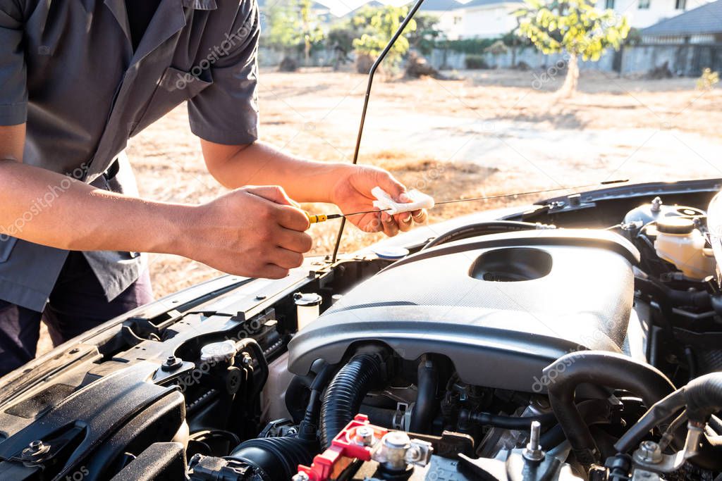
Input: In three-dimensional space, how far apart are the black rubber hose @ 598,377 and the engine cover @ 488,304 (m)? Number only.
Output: 0.22
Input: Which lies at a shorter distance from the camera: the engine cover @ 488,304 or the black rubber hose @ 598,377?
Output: black rubber hose
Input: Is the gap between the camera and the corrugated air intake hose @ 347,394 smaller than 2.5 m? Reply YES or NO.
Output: YES.
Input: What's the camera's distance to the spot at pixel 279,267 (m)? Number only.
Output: 1.27
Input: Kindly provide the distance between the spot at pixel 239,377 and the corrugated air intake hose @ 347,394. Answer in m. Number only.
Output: 0.23
